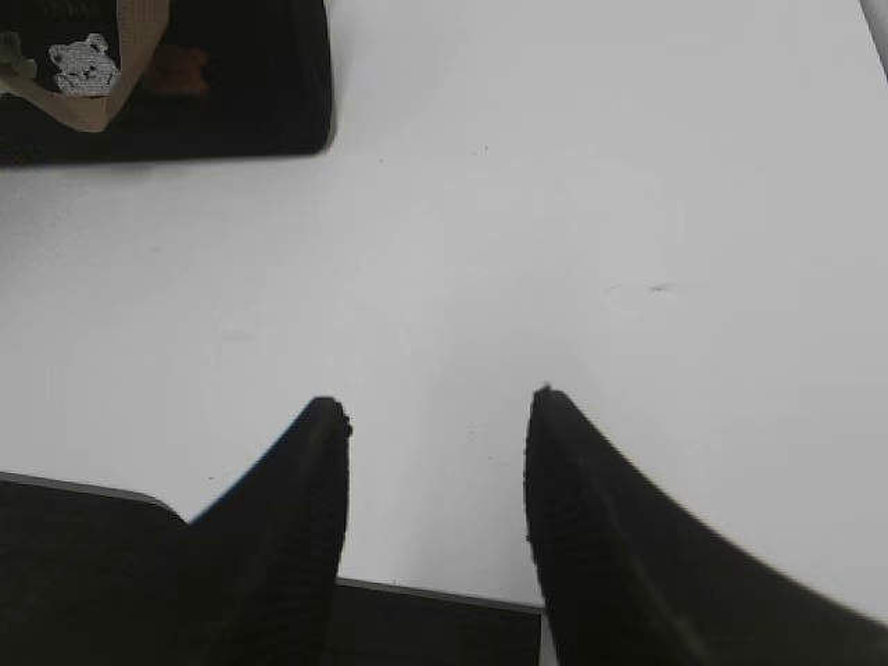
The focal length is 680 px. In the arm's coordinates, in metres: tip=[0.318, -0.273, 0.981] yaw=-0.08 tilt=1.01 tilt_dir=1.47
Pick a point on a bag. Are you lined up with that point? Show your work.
Bag: at (75, 56)
Where the gripper would land if it went straight down: (424, 632)
Gap right in the picture ≈ -0.192 m
Gap up in the picture ≈ 0.284 m
Picture right, in the arm's axes = (cos(yaw), sin(yaw)) = (cos(-0.08), sin(-0.08)) = (0.997, -0.080)
Picture up, in the arm's axes = (-sin(yaw), cos(yaw)) = (0.080, 0.997)
Move = gap right × picture right + gap up × picture up = -0.192 × (0.997, -0.080) + 0.284 × (0.080, 0.997) = (-0.169, 0.299) m
New position = tip + move = (0.318, -0.273) + (-0.169, 0.299) = (0.149, 0.026) m
Distance to move = √((-0.169)² + 0.299²) = 0.343 m
Lined up (within 0.02 m)? 0.343 ≥ 0.02, so no
